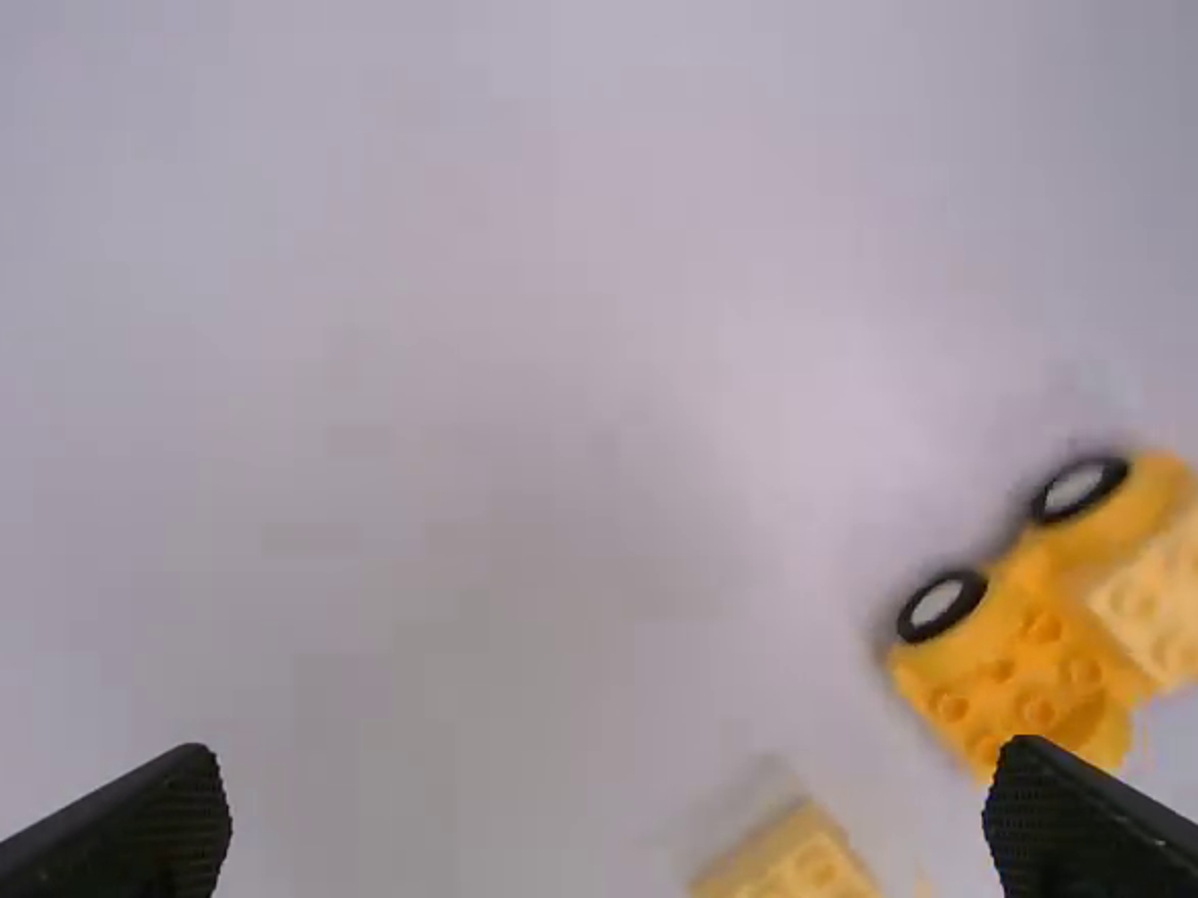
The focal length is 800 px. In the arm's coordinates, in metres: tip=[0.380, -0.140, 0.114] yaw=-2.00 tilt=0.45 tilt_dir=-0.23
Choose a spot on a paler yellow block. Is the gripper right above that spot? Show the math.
Paler yellow block: at (1178, 592)
Where the gripper would land: (655, 605)
Gap right in the picture ~ 0.128 m
Gap up in the picture ~ 0.009 m
Picture right, in the arm's axes = (cos(yaw), sin(yaw)) = (cos(-2.00), sin(-2.00)) = (-0.416, -0.909)
Picture up, in the arm's axes = (-sin(yaw), cos(yaw)) = (0.909, -0.416)
Move = gap right * picture right + gap up * picture up = 0.128 * (-0.416, -0.909) + 0.009 * (0.909, -0.416) = (-0.045, -0.120) m
Target = tip + move = (0.380, -0.140) + (-0.045, -0.120) = (0.335, -0.260) m
Distance to move = sqrt((-0.045)**2 + (-0.120)**2) = 0.128 m
Lined up (within 0.02 m)? 0.128 >= 0.02, so no
